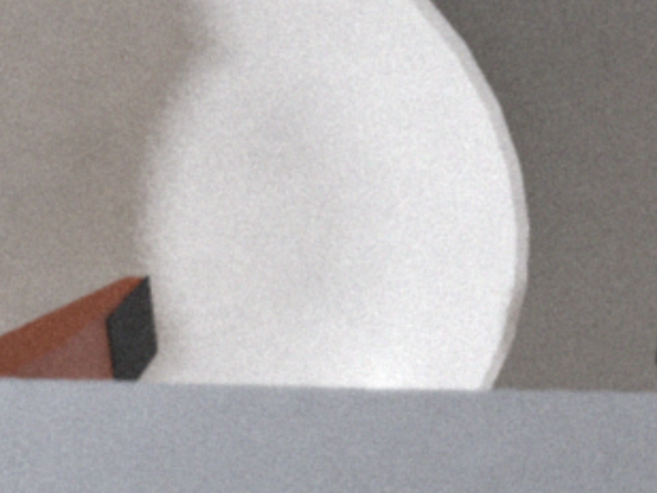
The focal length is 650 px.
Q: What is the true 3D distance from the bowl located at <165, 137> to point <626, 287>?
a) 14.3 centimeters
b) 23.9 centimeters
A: a
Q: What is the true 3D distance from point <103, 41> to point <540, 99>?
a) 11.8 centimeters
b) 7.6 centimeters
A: a
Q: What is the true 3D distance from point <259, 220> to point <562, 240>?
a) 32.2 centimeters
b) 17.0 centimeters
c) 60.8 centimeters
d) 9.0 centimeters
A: d
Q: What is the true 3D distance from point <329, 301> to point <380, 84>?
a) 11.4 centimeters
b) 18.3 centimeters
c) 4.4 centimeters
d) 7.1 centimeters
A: d
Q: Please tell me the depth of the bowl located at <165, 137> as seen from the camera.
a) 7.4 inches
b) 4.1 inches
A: a
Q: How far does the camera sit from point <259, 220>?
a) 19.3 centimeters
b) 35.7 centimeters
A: a
